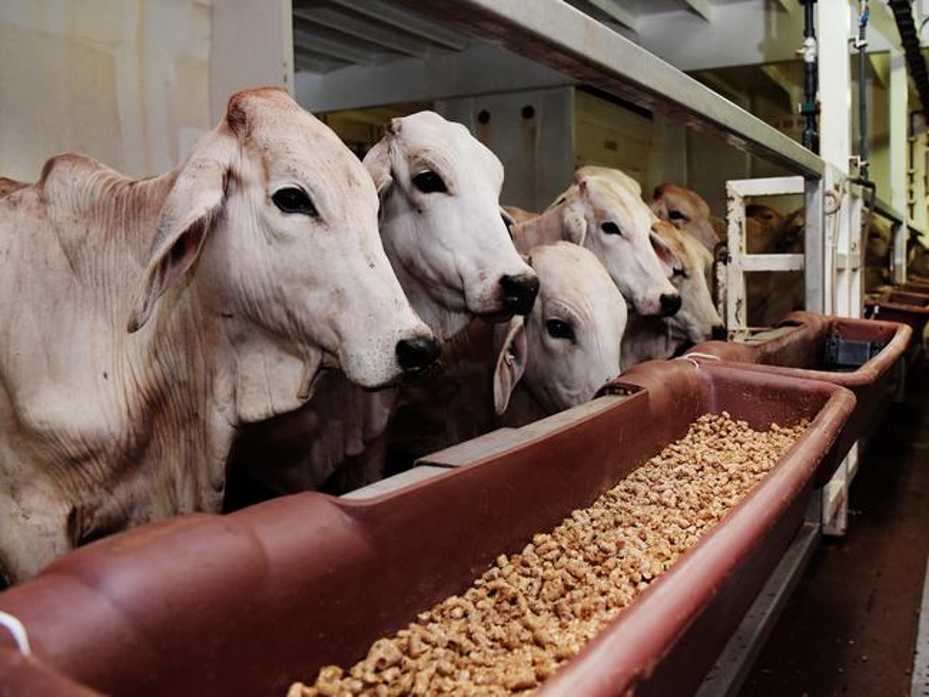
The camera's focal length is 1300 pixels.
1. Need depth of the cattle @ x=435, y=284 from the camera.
About 2.8 m
